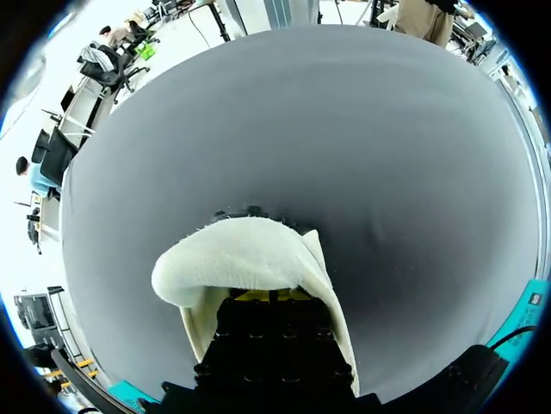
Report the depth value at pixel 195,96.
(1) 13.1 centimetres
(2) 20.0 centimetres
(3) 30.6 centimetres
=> (2) 20.0 centimetres
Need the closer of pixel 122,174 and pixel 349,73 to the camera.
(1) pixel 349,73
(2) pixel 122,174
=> (1) pixel 349,73
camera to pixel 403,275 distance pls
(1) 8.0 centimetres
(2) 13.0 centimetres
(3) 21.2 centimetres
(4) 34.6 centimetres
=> (2) 13.0 centimetres
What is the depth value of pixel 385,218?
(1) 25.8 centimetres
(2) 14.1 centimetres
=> (2) 14.1 centimetres
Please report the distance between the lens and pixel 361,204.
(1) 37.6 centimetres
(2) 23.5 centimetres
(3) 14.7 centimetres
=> (3) 14.7 centimetres
